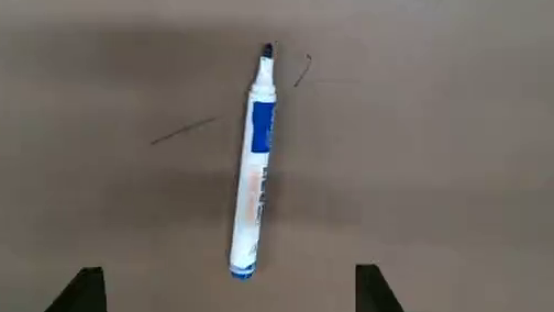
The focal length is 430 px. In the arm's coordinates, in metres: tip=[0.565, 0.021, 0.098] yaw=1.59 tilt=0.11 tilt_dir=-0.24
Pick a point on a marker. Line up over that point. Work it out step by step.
Marker: at (262, 95)
Going straight down, the gripper lands at: (246, 184)
Gap right in the picture ≈ 0.009 m
Gap up in the picture ≈ 0.051 m
Picture right, in the arm's axes = (cos(yaw), sin(yaw)) = (cos(1.59), sin(1.59)) = (-0.019, 1.000)
Picture up, in the arm's axes = (-sin(yaw), cos(yaw)) = (-1.000, -0.019)
Move = gap right * picture right + gap up * picture up = 0.009 * (-0.019, 1.000) + 0.051 * (-1.000, -0.019) = (-0.051, 0.008) m
Target = tip + move = (0.565, 0.021) + (-0.051, 0.008) = (0.514, 0.029) m
Distance to move = sqrt((-0.051)^2 + 0.008^2) = 0.052 m
Lined up to begin with (within 0.02 m)? 0.052 >= 0.02, so no
